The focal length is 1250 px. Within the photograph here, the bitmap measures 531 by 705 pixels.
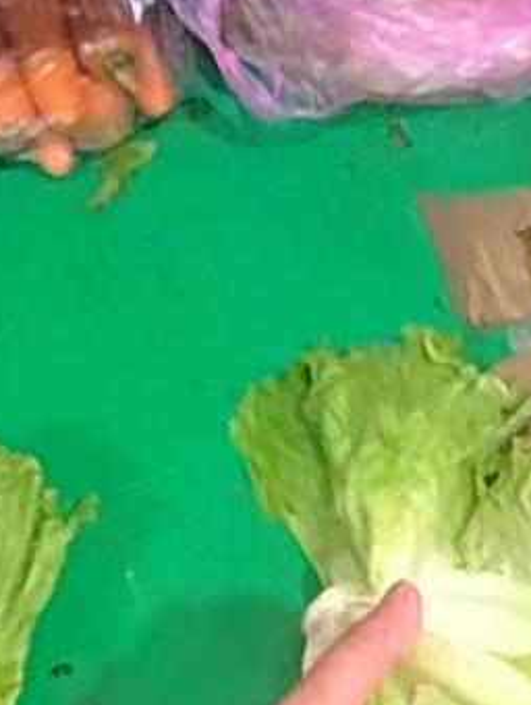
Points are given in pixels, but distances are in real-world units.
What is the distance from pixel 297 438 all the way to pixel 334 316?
331 mm

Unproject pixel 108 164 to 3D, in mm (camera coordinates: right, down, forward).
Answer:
(-124, -148, 996)

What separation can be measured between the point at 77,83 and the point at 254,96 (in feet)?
0.438

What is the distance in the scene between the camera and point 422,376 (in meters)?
0.844

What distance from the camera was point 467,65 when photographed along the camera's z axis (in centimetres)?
94.6

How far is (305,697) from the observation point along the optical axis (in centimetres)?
40.3

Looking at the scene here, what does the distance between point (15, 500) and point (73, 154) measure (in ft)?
1.043

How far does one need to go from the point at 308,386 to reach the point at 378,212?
0.952ft

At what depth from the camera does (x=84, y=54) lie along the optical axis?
0.943 meters

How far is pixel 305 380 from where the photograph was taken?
88.0cm

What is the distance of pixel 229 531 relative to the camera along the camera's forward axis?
842mm

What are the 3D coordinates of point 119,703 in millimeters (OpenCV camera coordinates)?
(-90, 217, 772)

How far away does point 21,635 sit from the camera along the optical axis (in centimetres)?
75.4

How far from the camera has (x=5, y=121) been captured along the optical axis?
0.957 m

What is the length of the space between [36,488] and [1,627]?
0.092 metres

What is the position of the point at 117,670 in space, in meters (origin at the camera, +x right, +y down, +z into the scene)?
(-0.094, 0.202, 0.791)

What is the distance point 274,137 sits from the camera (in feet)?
3.524
